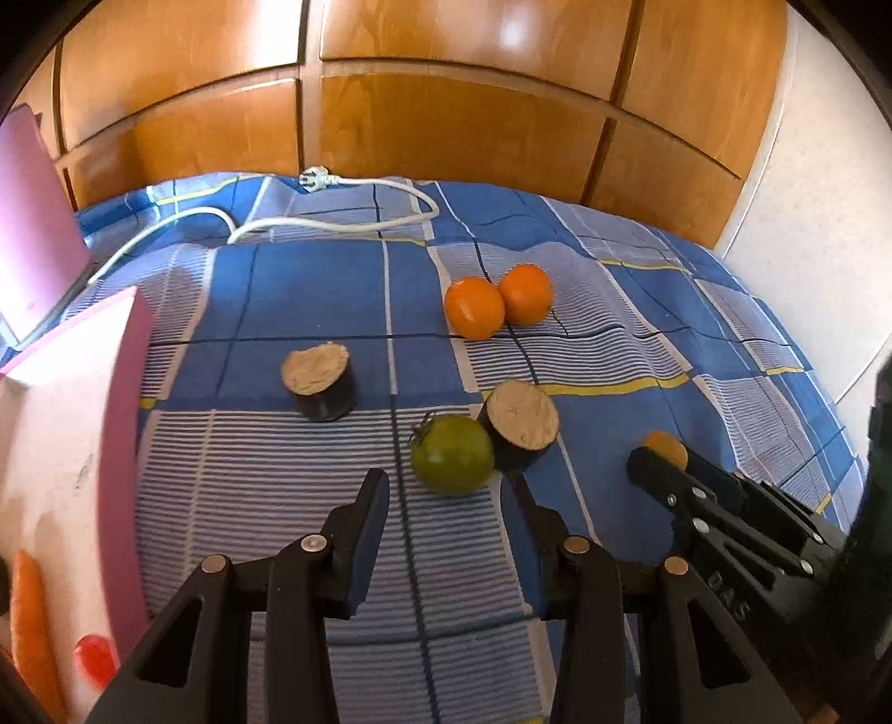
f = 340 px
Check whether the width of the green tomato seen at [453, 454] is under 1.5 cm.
nope
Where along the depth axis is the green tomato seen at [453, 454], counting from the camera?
It's about 12.2 cm away.
